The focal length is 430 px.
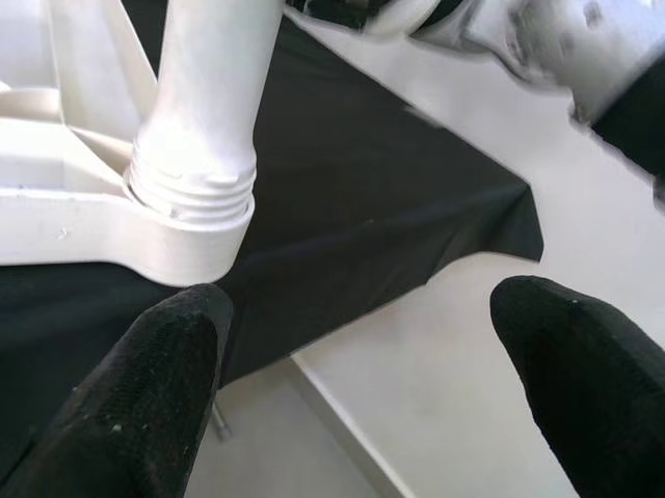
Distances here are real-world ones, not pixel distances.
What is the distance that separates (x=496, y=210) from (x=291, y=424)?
2.016 feet

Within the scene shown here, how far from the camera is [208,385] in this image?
0.083 metres

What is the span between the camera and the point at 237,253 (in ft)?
0.800

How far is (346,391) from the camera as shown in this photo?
0.881 metres

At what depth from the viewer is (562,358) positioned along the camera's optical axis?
0.251 feet

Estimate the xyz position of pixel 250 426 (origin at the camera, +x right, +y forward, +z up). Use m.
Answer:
(-0.166, 0.842, -0.356)

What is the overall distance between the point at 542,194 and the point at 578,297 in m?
0.519

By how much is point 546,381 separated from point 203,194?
0.162m

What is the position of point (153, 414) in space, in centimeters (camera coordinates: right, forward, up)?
(-2.6, 6.1, -2.4)

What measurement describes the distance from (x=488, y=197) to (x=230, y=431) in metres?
0.657

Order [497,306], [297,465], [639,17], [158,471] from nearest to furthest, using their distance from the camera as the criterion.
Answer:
1. [158,471]
2. [497,306]
3. [639,17]
4. [297,465]

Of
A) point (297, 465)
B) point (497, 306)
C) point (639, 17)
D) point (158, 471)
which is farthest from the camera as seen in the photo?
point (297, 465)

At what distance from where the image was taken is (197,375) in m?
0.077

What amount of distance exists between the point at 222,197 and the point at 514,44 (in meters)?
0.161

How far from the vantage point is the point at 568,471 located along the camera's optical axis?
0.074 meters

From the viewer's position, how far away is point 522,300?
9.2 cm

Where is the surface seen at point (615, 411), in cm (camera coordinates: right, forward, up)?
(4.3, 6.5, -2.5)

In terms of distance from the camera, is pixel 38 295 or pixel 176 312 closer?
pixel 176 312

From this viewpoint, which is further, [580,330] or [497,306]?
[497,306]

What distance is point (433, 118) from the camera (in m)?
0.625

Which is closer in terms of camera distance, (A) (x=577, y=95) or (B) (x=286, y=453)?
(A) (x=577, y=95)

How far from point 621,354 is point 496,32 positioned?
0.623 feet

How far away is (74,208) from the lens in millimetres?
179
